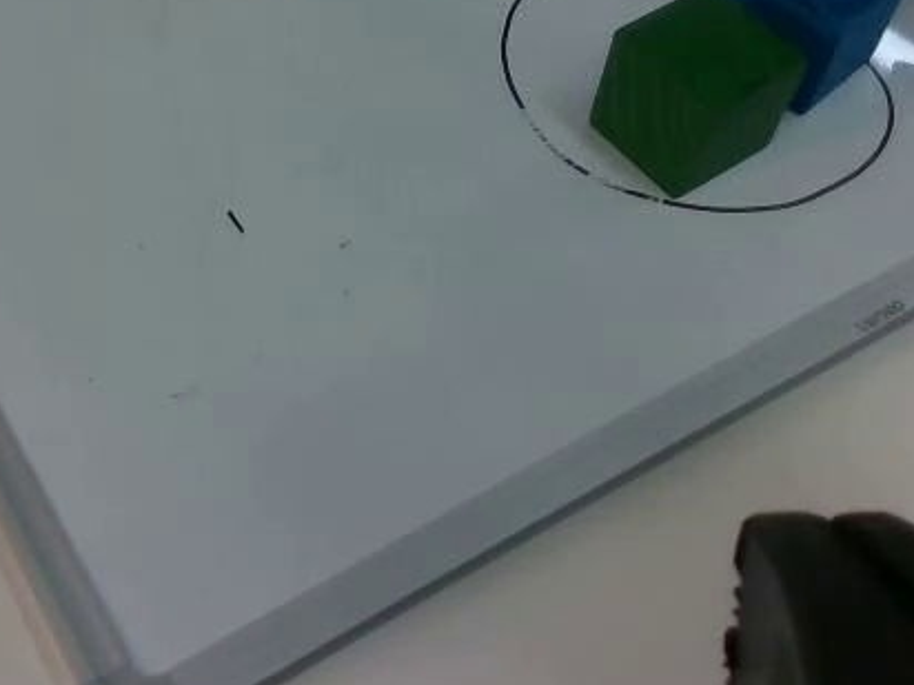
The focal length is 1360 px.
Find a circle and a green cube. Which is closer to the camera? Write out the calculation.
Circle: pixel (562, 21), depth ≈ 57.7 cm
Green cube: pixel (699, 80), depth ≈ 48.0 cm
Depths: 48.0 < 57.7
Answer: green cube
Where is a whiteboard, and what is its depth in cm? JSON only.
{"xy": [287, 326], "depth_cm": 47.2}
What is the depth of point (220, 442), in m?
0.442
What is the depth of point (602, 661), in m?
0.398
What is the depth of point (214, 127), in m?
0.535
